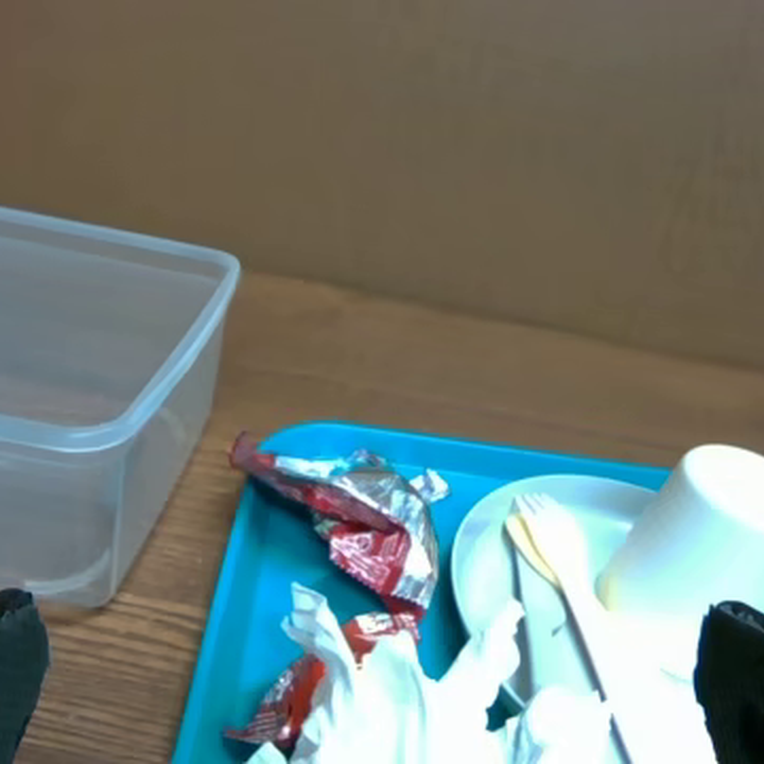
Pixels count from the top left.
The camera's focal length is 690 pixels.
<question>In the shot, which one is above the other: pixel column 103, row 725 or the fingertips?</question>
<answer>the fingertips</answer>
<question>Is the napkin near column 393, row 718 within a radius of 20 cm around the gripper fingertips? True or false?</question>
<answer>true</answer>
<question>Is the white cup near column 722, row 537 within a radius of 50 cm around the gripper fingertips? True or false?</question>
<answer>true</answer>
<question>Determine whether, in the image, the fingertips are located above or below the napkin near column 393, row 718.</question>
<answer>above</answer>
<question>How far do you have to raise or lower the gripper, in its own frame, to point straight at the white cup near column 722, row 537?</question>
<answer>10.4 cm down</answer>
